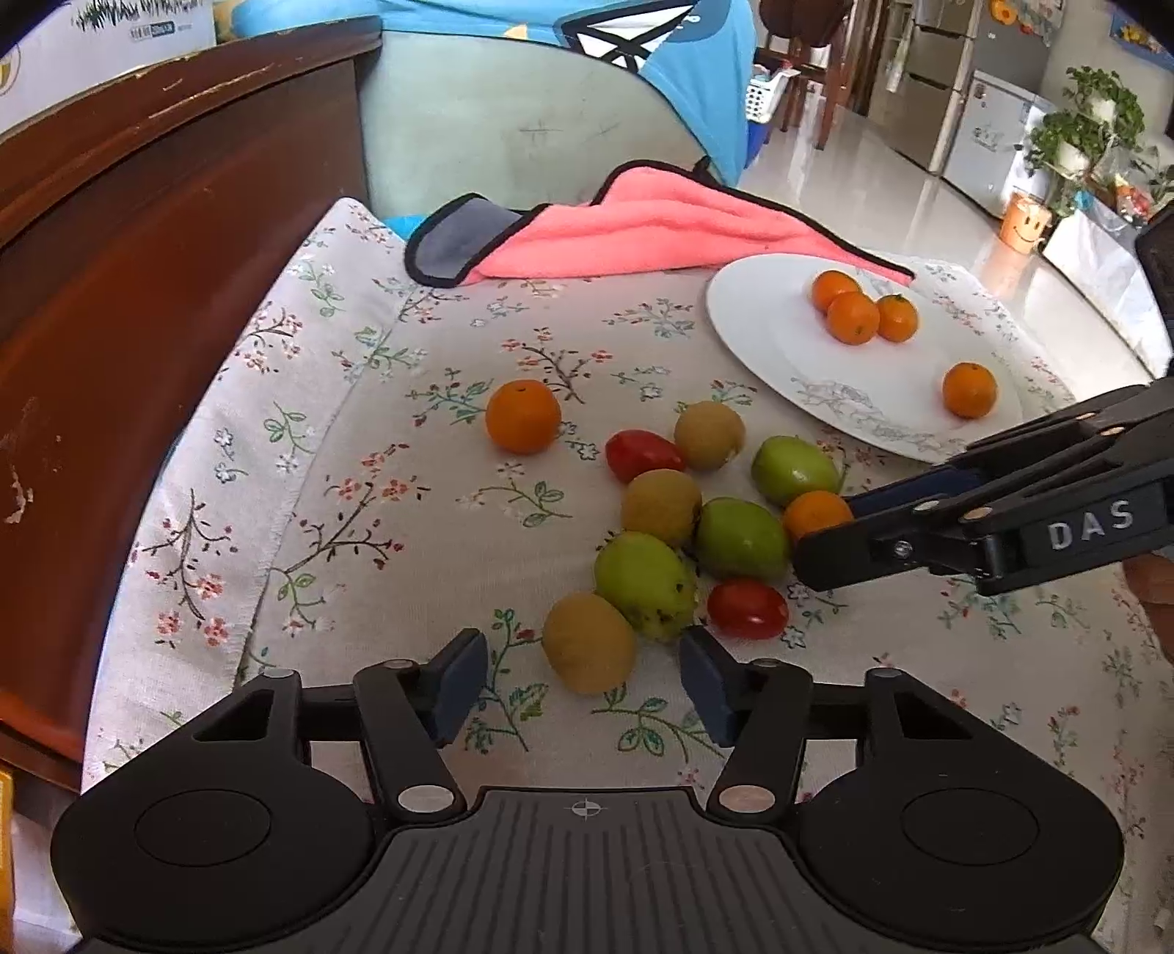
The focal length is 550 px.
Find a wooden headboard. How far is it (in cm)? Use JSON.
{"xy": [144, 293], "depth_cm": 14.6}
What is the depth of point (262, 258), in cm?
23.1
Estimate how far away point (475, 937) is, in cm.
3.9
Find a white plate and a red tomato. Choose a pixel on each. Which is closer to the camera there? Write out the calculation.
White plate: at (878, 392), depth: about 25.8 cm
Red tomato: at (743, 607), depth: about 16.5 cm
Comparison: 16.5 < 25.8
Closer to the camera: red tomato
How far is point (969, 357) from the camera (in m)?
0.285
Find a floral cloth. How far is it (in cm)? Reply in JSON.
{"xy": [312, 544], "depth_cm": 18.7}
